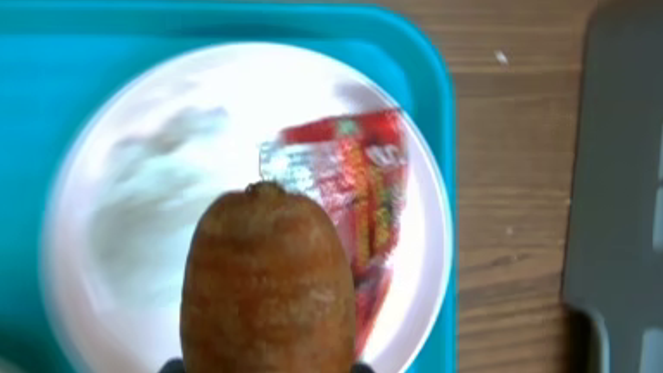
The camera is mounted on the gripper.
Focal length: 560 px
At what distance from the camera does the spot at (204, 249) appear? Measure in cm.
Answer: 8.3 cm
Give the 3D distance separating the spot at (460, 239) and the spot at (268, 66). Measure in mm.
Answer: 136 mm
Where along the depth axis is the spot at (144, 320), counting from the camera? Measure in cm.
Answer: 26.0 cm
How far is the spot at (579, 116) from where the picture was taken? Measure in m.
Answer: 0.323 m
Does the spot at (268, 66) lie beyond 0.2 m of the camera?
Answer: yes
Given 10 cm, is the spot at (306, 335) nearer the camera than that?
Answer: yes
